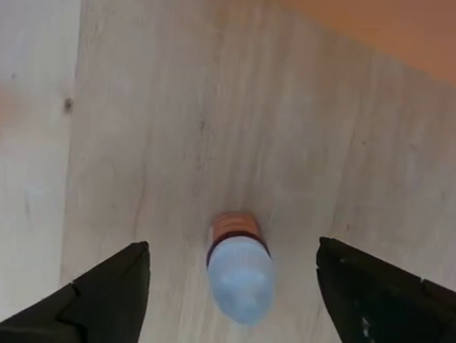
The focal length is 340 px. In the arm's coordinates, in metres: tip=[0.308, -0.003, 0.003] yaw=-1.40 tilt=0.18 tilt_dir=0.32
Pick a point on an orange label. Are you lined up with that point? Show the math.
Orange label: at (235, 224)
Spot straight below the gripper: (230, 247)
Error right in the image ≈ 0.002 m
Error up in the image ≈ 0.007 m
Image right, in the arm's axes = (cos(yaw), sin(yaw)) = (cos(-1.40), sin(-1.40)) = (0.170, -0.985)
Image up, in the arm's axes = (-sin(yaw), cos(yaw)) = (0.985, 0.170)
Move = error right * image right + error up * image up = 0.002 * (0.170, -0.985) + 0.007 * (0.985, 0.170) = (0.007, -0.001) m
New position = tip + move = (0.308, -0.003) + (0.007, -0.001) = (0.315, -0.004) m
Distance to move = sqrt(0.007^2 + (-0.001)^2) = 0.007 m
Lined up (within 0.02 m)? 0.007 < 0.02, so yes
